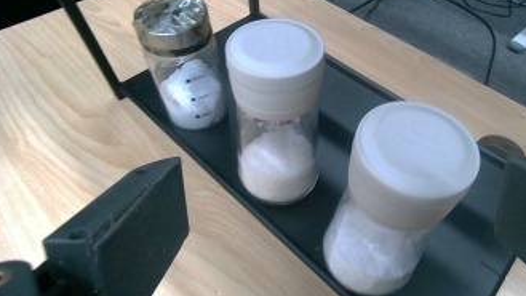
In terms of distance to the camera, which is greater: the metal-lidded jar or the white-capped shaker?
1. the white-capped shaker
2. the metal-lidded jar

2. the metal-lidded jar

I'm curious how wide the white-capped shaker is.
1. 2.0 in
2. 3.3 in

1. 2.0 in

